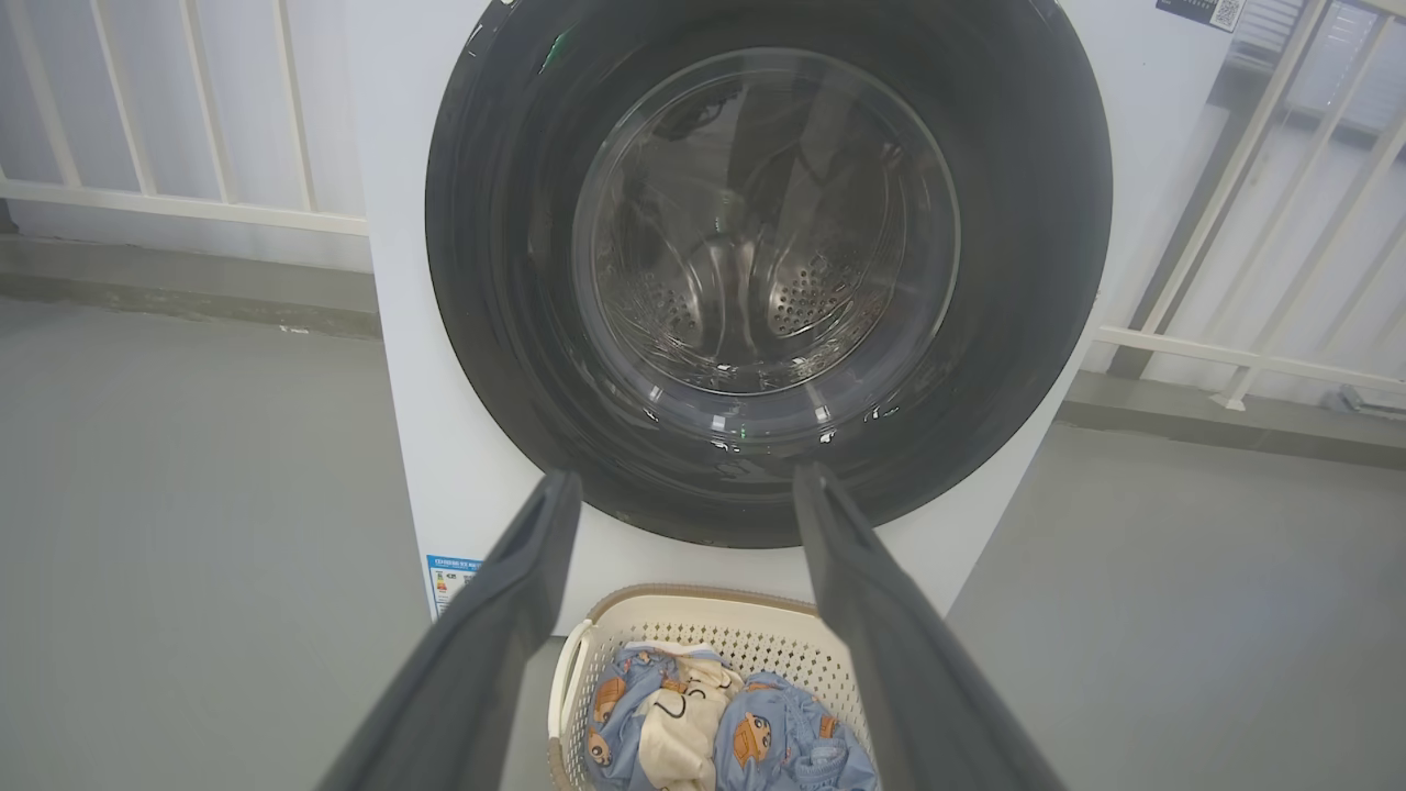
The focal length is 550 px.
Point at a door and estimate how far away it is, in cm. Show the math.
Position in the image: (1034, 253)
Opposite edges: (431, 274), (1101, 274)
Apparent size = 1101 - 431 = 670 px
True size ≈ 46.8 cm
Depth = focal length · true size / apparent size = 550 · 46.8 / 670 = 38.4 cm
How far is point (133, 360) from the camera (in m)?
1.03
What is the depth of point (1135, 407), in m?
1.28
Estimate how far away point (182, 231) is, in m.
1.19
